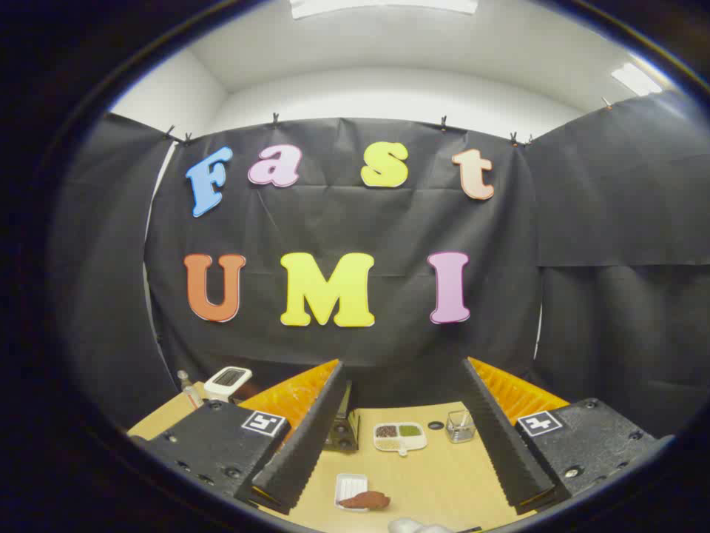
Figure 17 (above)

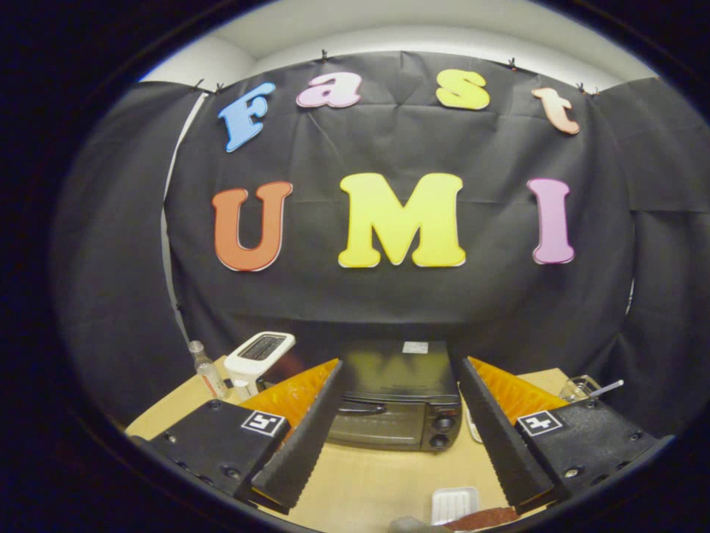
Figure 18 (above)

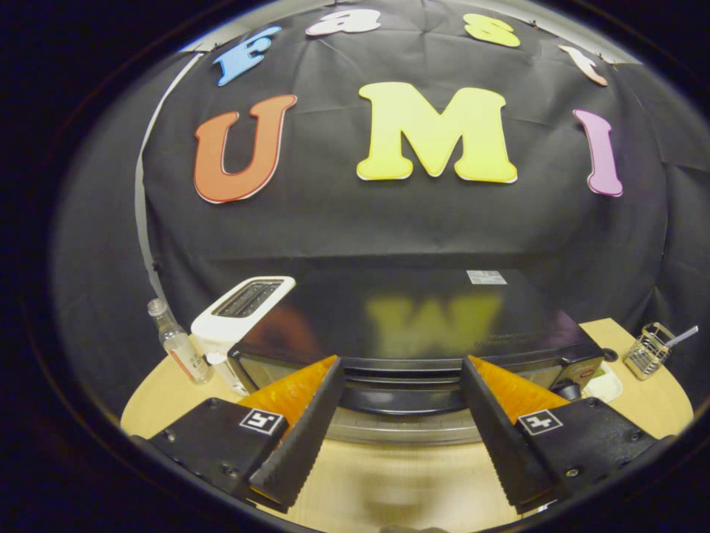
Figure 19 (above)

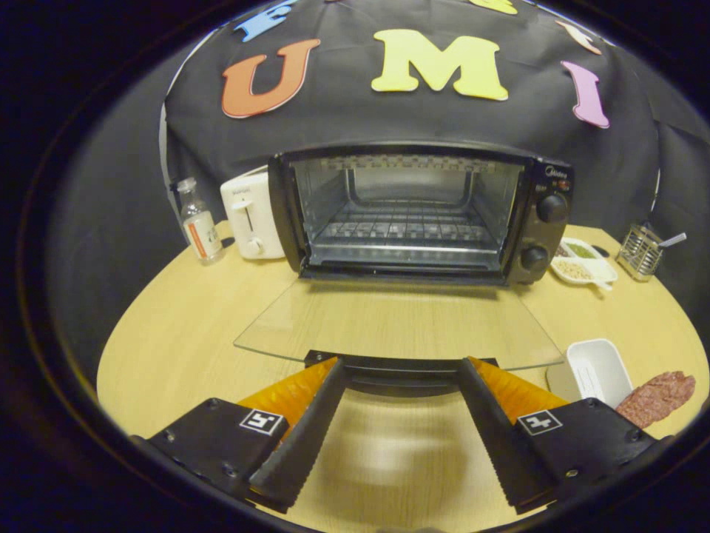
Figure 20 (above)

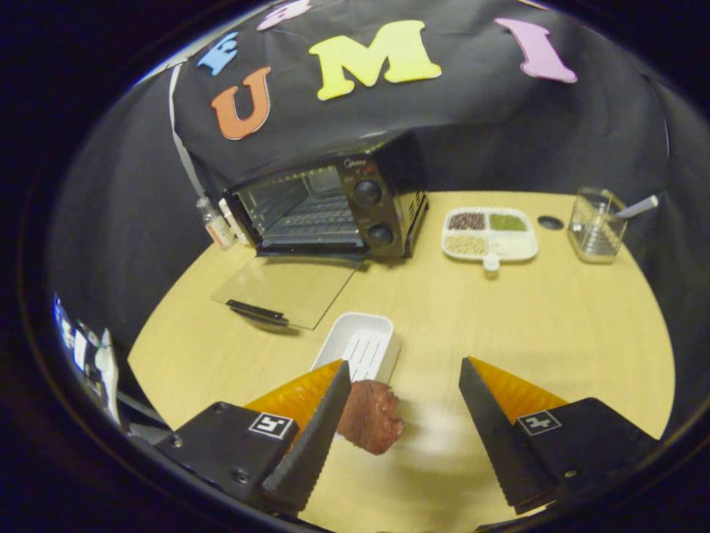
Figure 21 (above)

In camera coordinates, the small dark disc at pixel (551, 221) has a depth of 0.330 m.
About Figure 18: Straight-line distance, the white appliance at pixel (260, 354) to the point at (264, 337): 0.103 m.
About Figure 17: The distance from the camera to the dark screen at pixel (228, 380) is 0.453 m.
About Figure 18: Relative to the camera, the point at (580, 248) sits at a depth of 0.483 m.
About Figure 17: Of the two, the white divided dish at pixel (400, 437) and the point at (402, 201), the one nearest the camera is the white divided dish at pixel (400, 437).
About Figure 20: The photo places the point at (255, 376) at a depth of 0.198 m.
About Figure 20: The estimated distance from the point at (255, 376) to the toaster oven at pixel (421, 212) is 0.382 m.
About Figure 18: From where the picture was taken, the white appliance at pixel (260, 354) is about 0.481 m away.
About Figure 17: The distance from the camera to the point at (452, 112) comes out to 0.657 m.
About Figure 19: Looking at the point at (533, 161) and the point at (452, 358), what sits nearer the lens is the point at (452, 358).
